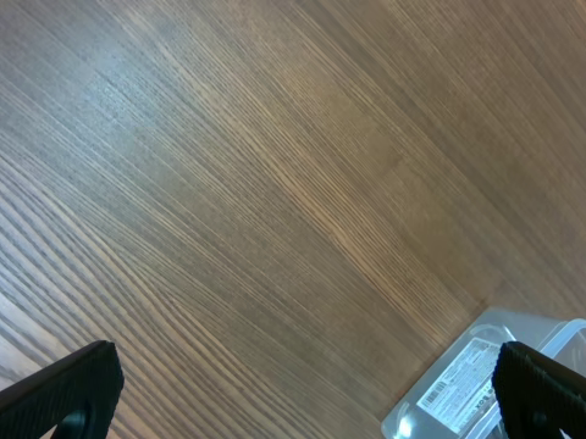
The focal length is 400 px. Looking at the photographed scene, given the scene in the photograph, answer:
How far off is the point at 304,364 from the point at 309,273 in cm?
7.6

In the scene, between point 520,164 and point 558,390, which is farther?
point 520,164

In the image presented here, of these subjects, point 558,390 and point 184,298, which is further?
point 184,298

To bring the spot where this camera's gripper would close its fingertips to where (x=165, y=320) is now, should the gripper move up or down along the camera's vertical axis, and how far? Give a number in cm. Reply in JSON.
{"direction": "down", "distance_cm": 4.2}

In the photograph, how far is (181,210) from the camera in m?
0.306

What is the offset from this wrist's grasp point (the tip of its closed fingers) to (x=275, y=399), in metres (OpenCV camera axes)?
(-0.018, 0.115, 0.231)

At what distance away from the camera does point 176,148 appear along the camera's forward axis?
0.304m

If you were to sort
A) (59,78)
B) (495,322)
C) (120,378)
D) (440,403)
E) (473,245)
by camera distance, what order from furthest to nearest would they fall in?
1. (473,245)
2. (495,322)
3. (440,403)
4. (59,78)
5. (120,378)

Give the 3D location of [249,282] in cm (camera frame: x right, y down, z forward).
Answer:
(-3.4, 5.0, 32.0)

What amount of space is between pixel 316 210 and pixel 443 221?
0.125 m

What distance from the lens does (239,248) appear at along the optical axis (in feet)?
1.041

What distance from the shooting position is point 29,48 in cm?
27.9

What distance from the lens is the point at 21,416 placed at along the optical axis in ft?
0.215

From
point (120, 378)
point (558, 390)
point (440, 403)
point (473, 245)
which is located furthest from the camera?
point (473, 245)

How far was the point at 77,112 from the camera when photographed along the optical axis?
0.287 meters

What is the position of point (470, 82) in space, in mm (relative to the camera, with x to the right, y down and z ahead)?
(170, -131, 370)

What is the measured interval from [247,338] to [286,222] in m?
0.098

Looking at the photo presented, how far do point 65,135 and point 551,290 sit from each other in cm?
46.5

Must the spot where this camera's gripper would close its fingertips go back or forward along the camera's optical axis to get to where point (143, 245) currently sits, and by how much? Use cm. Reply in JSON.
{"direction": "forward", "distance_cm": 20.4}

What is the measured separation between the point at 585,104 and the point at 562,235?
0.145 meters

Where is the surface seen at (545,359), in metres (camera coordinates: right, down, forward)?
(0.052, 0.029, 0.079)

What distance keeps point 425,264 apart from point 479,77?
0.615 ft

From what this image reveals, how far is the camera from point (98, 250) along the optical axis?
0.292 metres

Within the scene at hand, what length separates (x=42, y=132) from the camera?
0.924 feet

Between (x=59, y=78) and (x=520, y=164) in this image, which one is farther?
(x=520, y=164)

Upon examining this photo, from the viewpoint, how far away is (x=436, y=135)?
36.1 cm

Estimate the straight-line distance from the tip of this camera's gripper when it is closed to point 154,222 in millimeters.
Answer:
234
